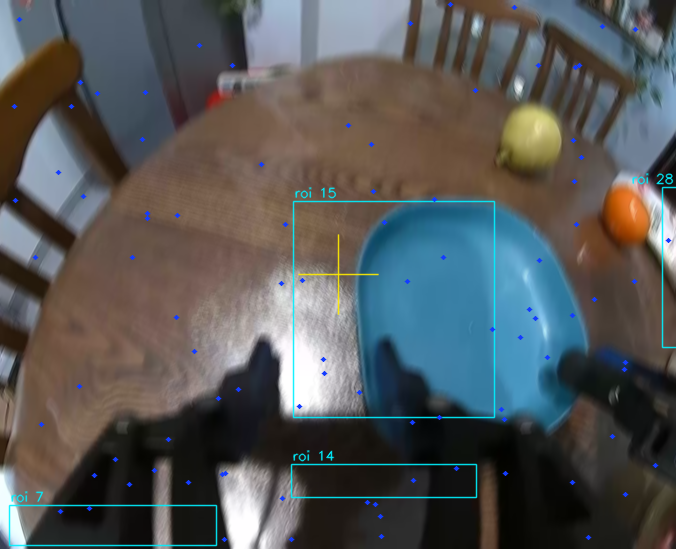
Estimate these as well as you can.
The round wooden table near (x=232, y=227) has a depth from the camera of 6.8 inches.
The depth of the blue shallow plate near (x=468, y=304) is 6.0 inches.
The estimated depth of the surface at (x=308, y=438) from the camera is 4.8 inches.
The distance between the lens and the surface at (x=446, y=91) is 11.1 inches.
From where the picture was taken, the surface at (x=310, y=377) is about 5.3 inches away.
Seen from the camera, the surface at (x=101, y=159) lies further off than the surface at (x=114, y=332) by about 4.5 inches.
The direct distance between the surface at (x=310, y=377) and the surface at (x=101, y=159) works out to 13.8 inches.
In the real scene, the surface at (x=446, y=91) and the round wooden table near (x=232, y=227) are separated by 11.4 inches, point to point.
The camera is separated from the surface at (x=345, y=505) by 4.2 inches.
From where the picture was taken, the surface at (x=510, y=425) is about 2.6 inches away.
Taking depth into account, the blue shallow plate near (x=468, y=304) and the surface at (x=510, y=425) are 3.6 inches apart.
